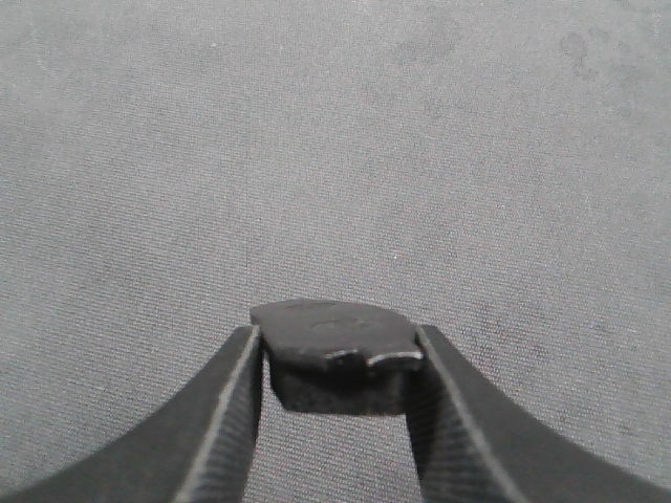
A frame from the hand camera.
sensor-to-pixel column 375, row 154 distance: 327 mm
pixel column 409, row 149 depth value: 328 mm
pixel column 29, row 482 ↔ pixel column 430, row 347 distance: 214 mm
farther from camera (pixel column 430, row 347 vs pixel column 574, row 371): pixel column 574, row 371
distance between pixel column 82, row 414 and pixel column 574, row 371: 250 mm
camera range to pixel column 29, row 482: 227 mm
